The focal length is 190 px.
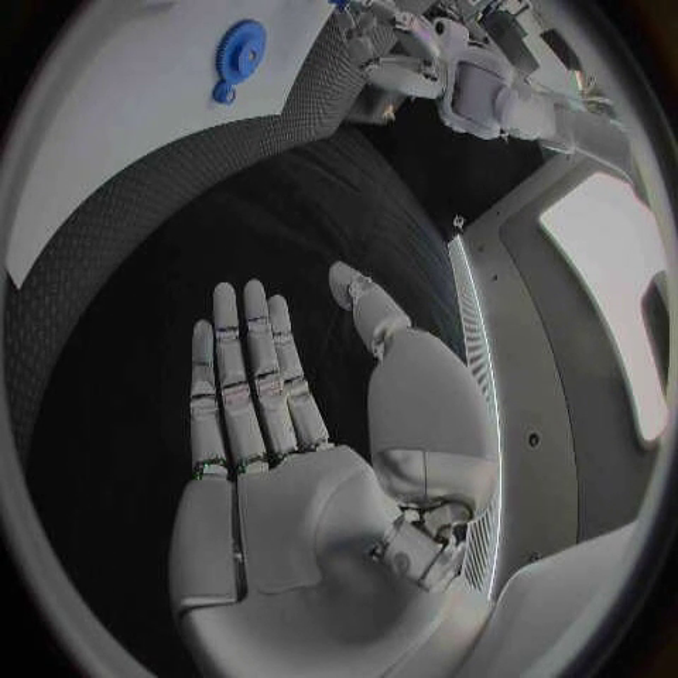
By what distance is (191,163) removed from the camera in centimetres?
15.2

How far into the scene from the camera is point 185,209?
0.186 m

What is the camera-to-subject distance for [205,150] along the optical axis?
0.525 ft
